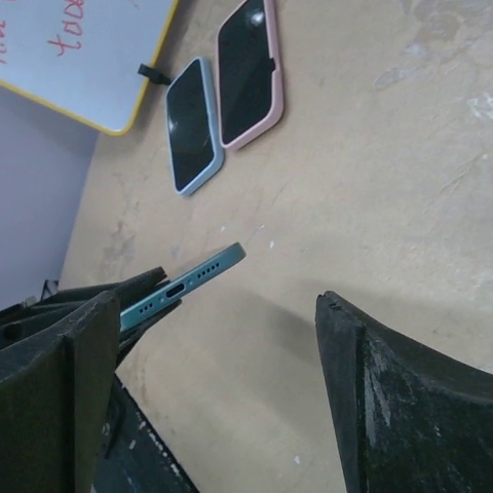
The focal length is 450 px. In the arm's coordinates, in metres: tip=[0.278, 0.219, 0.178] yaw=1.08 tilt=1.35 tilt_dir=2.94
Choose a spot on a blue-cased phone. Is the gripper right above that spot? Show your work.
Blue-cased phone: pixel (228, 257)
Spot straight below the gripper: (460, 336)
Gap right in the image ≈ -0.029 m
Gap up in the image ≈ 0.027 m
Image right, in the arm's axes = (cos(yaw), sin(yaw)) = (cos(1.08), sin(1.08)) = (0.471, 0.882)
Image up, in the arm's axes = (-sin(yaw), cos(yaw)) = (-0.882, 0.471)
Move = gap right × image right + gap up × image up = -0.029 × (0.471, 0.882) + 0.027 × (-0.882, 0.471) = (-0.037, -0.013) m
New position = tip + move = (0.278, 0.219) + (-0.037, -0.013) = (0.241, 0.206) m
Distance to move = √((-0.037)² + (-0.013)²) = 0.039 m
Lined up (within 0.02 m)? 0.039 ≥ 0.02, so no
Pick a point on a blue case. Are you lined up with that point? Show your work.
Blue case: pixel (210, 92)
Spot straight below the gripper: (460, 336)
Gap right in the image ≈ -0.205 m
Gap up in the image ≈ 0.274 m
Image right, in the arm's axes = (cos(yaw), sin(yaw)) = (cos(1.08), sin(1.08)) = (0.471, 0.882)
Image up, in the arm's axes = (-sin(yaw), cos(yaw)) = (-0.882, 0.471)
Move = gap right × image right + gap up × image up = -0.205 × (0.471, 0.882) + 0.274 × (-0.882, 0.471) = (-0.338, -0.052) m
New position = tip + move = (0.278, 0.219) + (-0.338, -0.052) = (-0.060, 0.167) m
Distance to move = √((-0.338)² + (-0.052)²) = 0.342 m
Lined up (within 0.02 m)? 0.342 ≥ 0.02, so no
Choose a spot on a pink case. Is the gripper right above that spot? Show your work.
Pink case: pixel (276, 110)
Spot straight below the gripper: (460, 336)
Gap right in the image ≈ -0.113 m
Gap up in the image ≈ 0.200 m
Image right, in the arm's axes = (cos(yaw), sin(yaw)) = (cos(1.08), sin(1.08)) = (0.471, 0.882)
Image up, in the arm's axes = (-sin(yaw), cos(yaw)) = (-0.882, 0.471)
Move = gap right × image right + gap up × image up = -0.113 × (0.471, 0.882) + 0.200 × (-0.882, 0.471) = (-0.230, -0.005) m
New position = tip + move = (0.278, 0.219) + (-0.230, -0.005) = (0.048, 0.214) m
Distance to move = √((-0.230)² + (-0.005)²) = 0.230 m
Lined up (within 0.02 m)? 0.230 ≥ 0.02, so no
